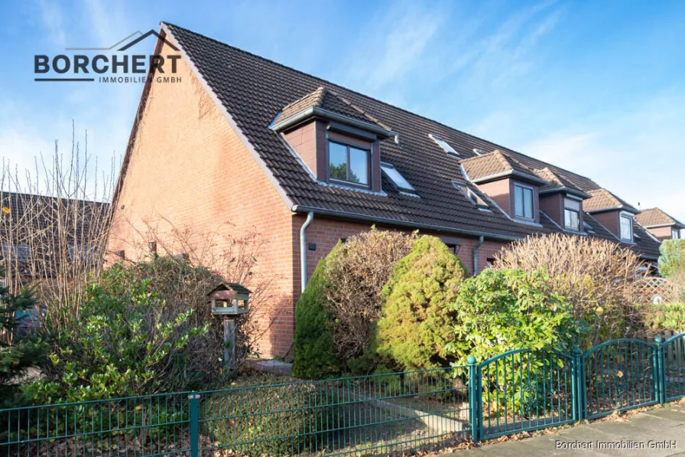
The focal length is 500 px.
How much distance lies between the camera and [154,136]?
15445 mm

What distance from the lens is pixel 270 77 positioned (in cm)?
1492

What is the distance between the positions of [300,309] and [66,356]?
348 cm

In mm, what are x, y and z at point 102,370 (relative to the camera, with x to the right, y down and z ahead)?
(-2770, 1635, 5812)

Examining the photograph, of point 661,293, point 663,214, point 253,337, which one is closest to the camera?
point 253,337

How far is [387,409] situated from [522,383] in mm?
1698

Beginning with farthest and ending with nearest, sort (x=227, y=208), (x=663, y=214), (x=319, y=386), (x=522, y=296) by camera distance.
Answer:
(x=663, y=214) → (x=227, y=208) → (x=522, y=296) → (x=319, y=386)

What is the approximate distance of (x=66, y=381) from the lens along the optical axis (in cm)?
550

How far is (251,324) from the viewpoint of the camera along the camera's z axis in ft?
29.0

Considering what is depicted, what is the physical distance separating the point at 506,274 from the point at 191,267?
16.4 ft

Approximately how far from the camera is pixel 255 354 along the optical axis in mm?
8375

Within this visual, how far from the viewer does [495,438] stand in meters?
5.76

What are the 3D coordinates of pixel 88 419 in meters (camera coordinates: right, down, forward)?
(-2.94, 2.20, 5.81)

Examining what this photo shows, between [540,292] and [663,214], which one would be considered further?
[663,214]

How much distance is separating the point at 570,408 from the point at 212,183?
9.32 meters

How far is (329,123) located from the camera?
1148cm

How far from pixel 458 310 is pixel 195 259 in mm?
5939

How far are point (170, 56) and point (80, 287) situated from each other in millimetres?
9609

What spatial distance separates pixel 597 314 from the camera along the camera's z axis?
26.9 ft

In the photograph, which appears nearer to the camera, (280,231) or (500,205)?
(280,231)

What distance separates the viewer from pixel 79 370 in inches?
230

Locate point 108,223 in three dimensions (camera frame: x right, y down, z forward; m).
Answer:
(-3.60, -0.07, 7.75)

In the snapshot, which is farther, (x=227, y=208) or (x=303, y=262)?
(x=227, y=208)
